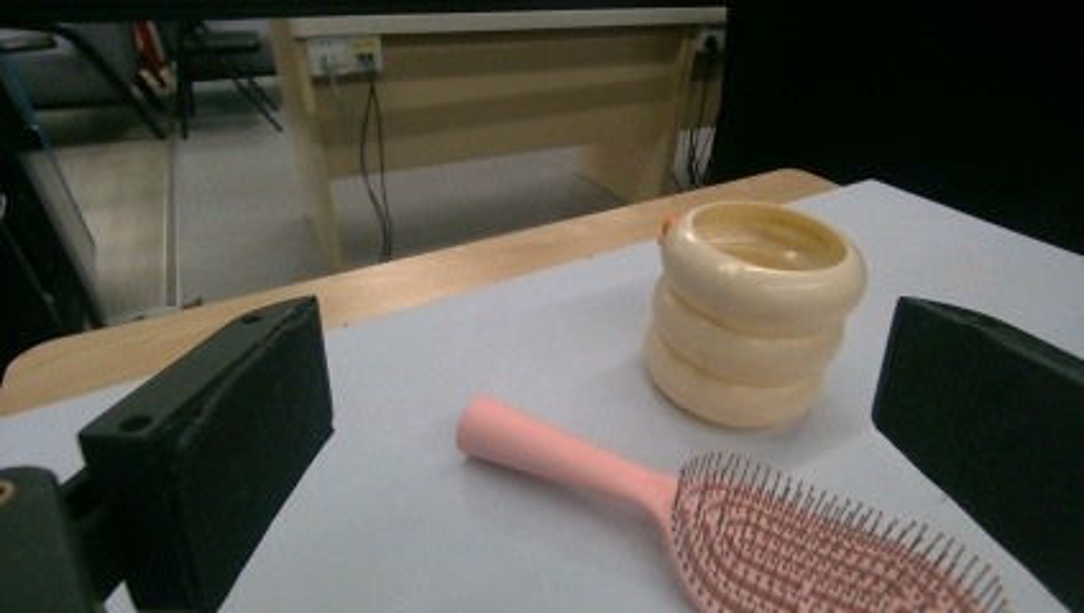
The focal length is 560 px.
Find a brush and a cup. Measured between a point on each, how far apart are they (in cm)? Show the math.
Brush: at (714, 509), depth ≈ 23.9 cm
Cup: at (752, 312), depth ≈ 26.0 cm
Difference across the image ≈ 8.9 cm
Depth difference = 26.0 - 23.9 = 2.1 cm
Straight-line distance = √(difference across the image² + depth difference²) = √(8.9² + 2.1²) = 9.1 cm
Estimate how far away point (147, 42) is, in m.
3.217
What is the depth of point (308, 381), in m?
0.082
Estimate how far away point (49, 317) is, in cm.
115.3
